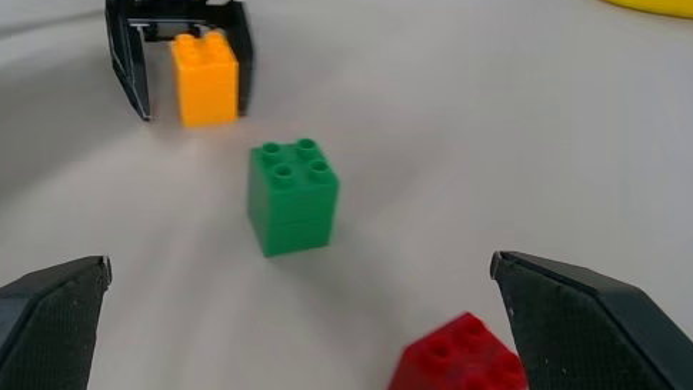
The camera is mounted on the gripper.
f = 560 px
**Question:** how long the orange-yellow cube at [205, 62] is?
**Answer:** approximately 0.048 m

